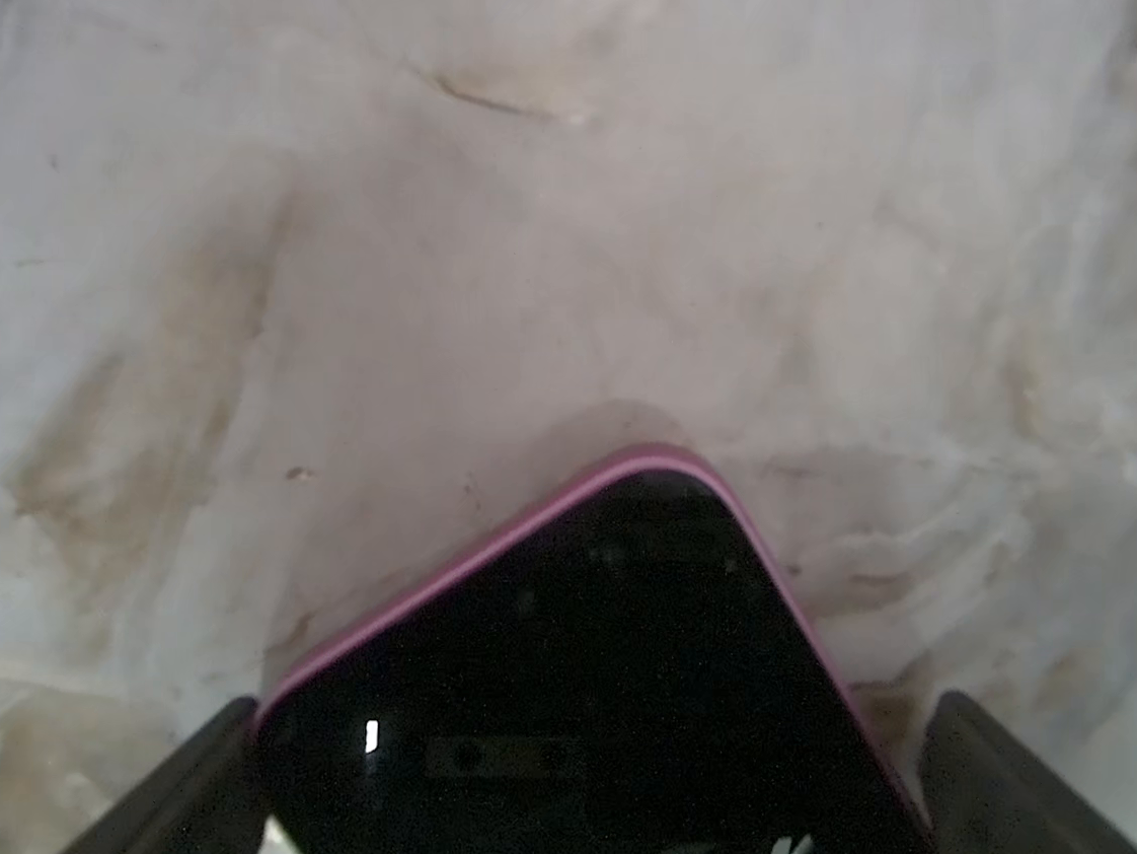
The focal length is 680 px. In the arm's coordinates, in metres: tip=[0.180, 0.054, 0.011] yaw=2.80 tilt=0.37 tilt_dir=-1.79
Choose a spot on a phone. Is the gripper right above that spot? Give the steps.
Phone: pixel (571, 760)
Spot straight below the gripper: (595, 732)
Gap right in the image ≈ -0.003 m
Gap up in the image ≈ -0.001 m
Image right, in the arm's axes = (cos(yaw), sin(yaw)) = (cos(2.80), sin(2.80)) = (-0.942, 0.335)
Image up, in the arm's axes = (-sin(yaw), cos(yaw)) = (-0.335, -0.942)
Move = gap right * image right + gap up * image up = -0.003 * (-0.942, 0.335) + (-0.001) * (-0.335, -0.942) = (0.003, 0.000) m
Goal = tip + move = (0.180, 0.054) + (0.003, 0.000) = (0.183, 0.054) m
Distance to move = sqrt(0.003^2 + 0.000^2) = 0.003 m
Lined up (within 0.02 m)? 0.003 < 0.02, so yes
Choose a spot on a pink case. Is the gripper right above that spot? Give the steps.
Pink case: pixel (638, 459)
Spot straight below the gripper: (595, 732)
Gap right in the image ≈ 0.005 m
Gap up in the image ≈ 0.036 m
Image right, in the arm's axes = (cos(yaw), sin(yaw)) = (cos(2.80), sin(2.80)) = (-0.942, 0.335)
Image up, in the arm's axes = (-sin(yaw), cos(yaw)) = (-0.335, -0.942)
Move = gap right * image right + gap up * image up = 0.005 * (-0.942, 0.335) + 0.036 * (-0.335, -0.942) = (-0.017, -0.032) m
Goal = tip + move = (0.180, 0.054) + (-0.017, -0.032) = (0.163, 0.022) m
Distance to move = sqrt((-0.017)^2 + (-0.032)^2) = 0.036 m
Lined up (within 0.02 m)? 0.036 >= 0.02, so no
